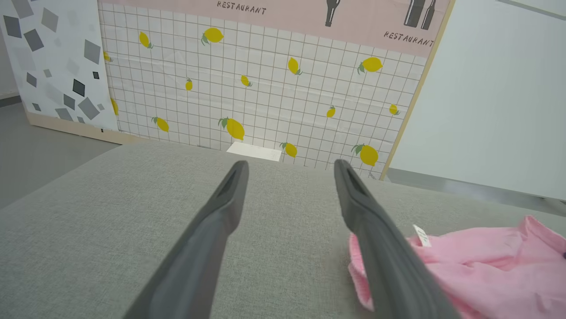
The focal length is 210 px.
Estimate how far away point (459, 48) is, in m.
0.80
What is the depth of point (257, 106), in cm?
88.4
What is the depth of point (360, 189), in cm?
8.6
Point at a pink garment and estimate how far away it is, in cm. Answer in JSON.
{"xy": [496, 266], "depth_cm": 20.7}
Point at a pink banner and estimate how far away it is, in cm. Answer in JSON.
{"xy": [391, 25], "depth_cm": 71.0}
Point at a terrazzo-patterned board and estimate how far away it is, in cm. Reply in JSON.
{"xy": [54, 44], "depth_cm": 86.7}
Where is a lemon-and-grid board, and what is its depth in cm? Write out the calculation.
Location: (211, 85)
Edges: (106, 64), (405, 118)
Size in the image = sqrt((405 - 106)^2 + (118 - 64)^2) = 304 px
True size ≈ 124.9 cm
Distance from the camera = focal length * true size / size in the image = 210 * 124.9 / 304 = 86.3 cm
